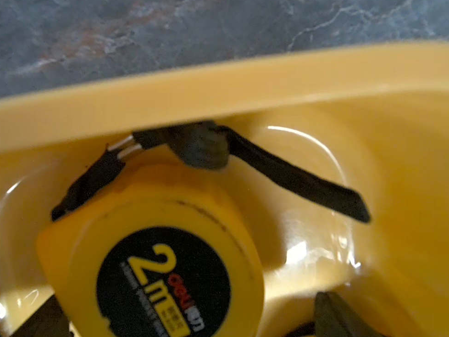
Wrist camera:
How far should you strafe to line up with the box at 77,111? 1.3 centimeters left
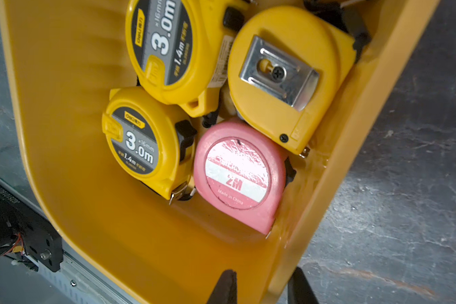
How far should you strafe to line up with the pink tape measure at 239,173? 1.4 centimeters left
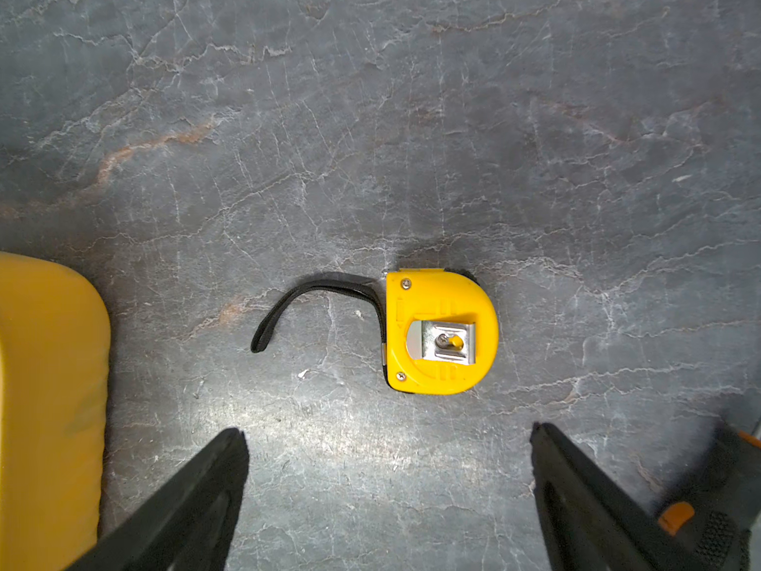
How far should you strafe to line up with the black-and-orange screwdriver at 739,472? 16.1 centimeters right
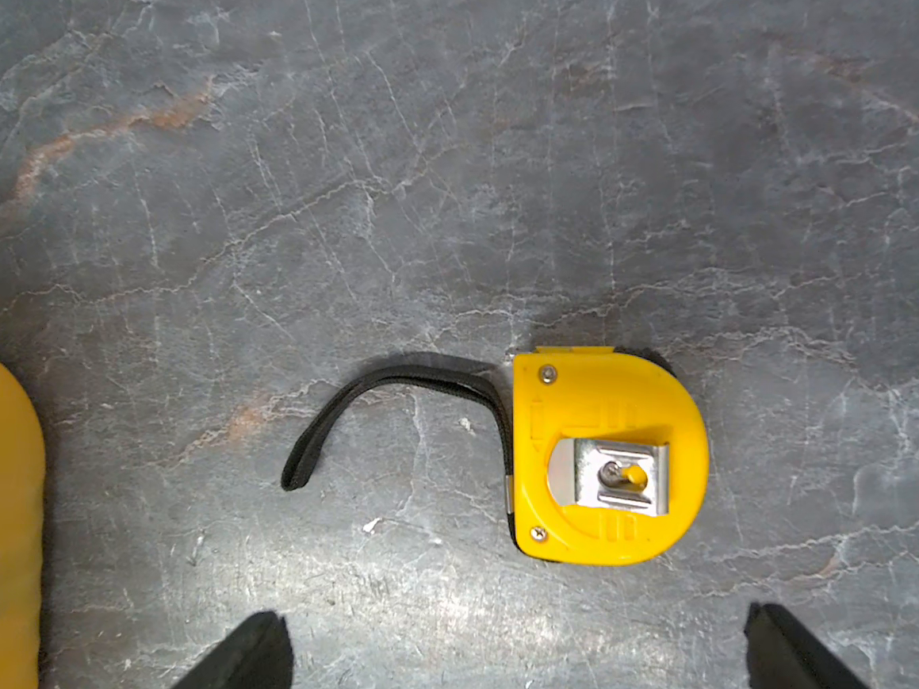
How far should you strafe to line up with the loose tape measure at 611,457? 2.6 centimeters right
